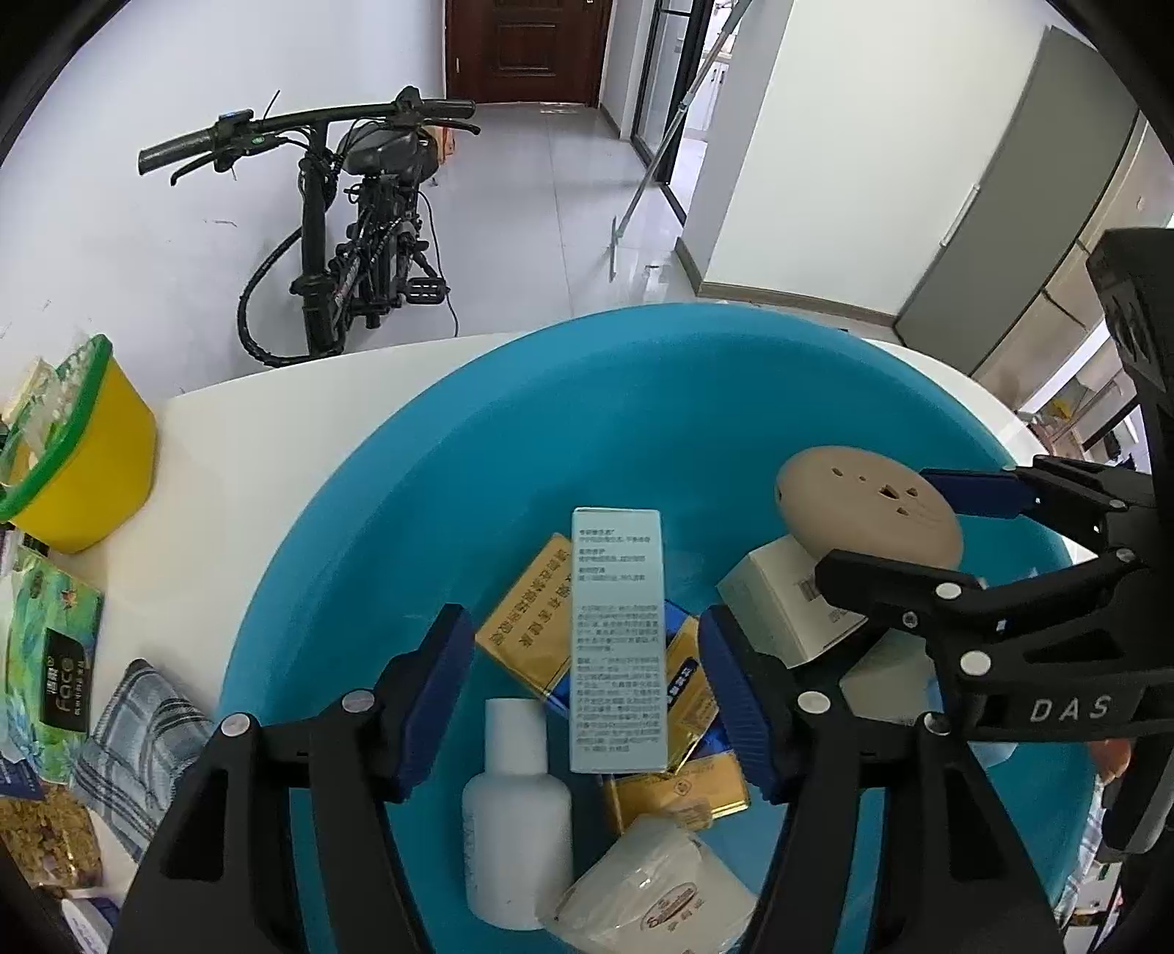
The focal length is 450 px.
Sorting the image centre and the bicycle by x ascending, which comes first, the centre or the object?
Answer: the object
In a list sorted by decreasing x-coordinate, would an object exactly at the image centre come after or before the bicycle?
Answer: before
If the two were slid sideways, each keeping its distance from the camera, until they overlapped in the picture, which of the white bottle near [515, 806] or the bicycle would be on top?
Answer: the white bottle
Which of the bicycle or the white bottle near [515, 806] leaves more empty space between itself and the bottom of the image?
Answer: the bicycle
